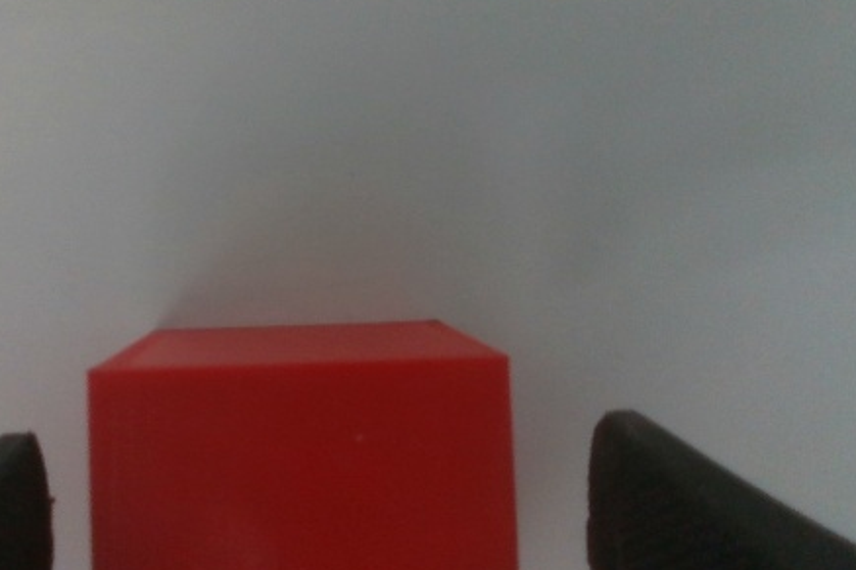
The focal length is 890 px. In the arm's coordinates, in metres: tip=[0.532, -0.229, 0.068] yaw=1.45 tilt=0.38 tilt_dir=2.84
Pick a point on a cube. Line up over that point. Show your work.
Cube: at (300, 467)
Going straight down, the gripper lands at: (325, 482)
Gap right in the image ≈ -0.003 m
Gap up in the image ≈ 0.003 m
Image right, in the arm's axes = (cos(yaw), sin(yaw)) = (cos(1.45), sin(1.45)) = (0.121, 0.993)
Image up, in the arm's axes = (-sin(yaw), cos(yaw)) = (-0.993, 0.121)
Move = gap right × image right + gap up × image up = -0.003 × (0.121, 0.993) + 0.003 × (-0.993, 0.121) = (-0.003, -0.003) m
Goal = tip + move = (0.532, -0.229) + (-0.003, -0.003) = (0.529, -0.232) m
Length of the move = √((-0.003)² + (-0.003)²) = 0.004 m
Lined up already (within 0.02 m)? 0.004 < 0.02, so yes
